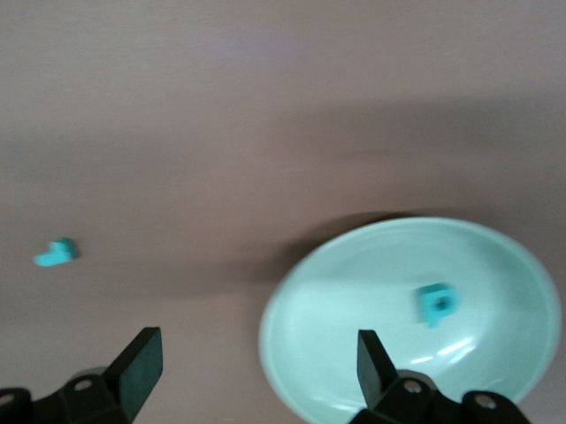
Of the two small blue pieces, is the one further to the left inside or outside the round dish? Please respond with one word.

Outside

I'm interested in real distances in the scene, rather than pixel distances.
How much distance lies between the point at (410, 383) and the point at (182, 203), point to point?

About 0.178 m

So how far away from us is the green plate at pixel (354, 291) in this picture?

About 0.246 m

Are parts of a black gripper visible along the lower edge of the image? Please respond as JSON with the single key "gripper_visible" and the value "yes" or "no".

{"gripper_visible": "yes"}

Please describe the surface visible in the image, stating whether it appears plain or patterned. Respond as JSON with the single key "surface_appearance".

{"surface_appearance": "plain"}

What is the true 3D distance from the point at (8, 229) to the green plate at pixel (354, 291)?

About 0.256 m

